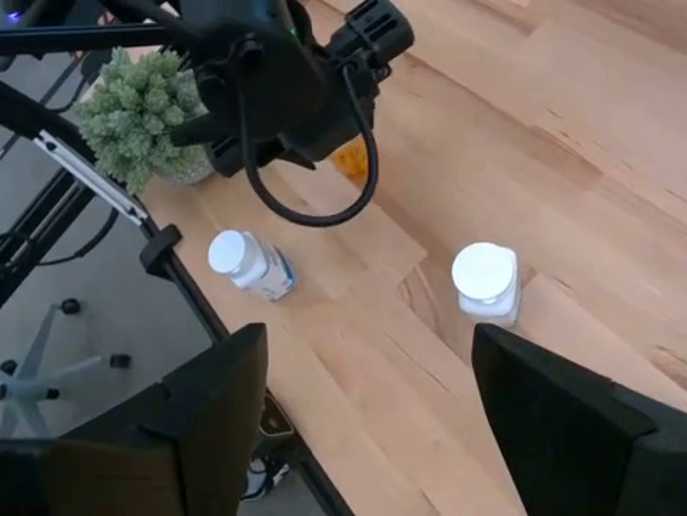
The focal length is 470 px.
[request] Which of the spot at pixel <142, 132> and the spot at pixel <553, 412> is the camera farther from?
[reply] spot at pixel <142, 132>
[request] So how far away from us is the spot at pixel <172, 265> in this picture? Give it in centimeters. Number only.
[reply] 53.7
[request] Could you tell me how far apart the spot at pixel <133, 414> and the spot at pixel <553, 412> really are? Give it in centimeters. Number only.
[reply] 6.4
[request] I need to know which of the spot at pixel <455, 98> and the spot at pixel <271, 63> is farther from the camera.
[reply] spot at pixel <455, 98>
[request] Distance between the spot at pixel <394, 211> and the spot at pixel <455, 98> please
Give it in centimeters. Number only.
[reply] 12.5
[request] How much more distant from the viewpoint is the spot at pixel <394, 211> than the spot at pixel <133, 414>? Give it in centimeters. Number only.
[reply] 37.7
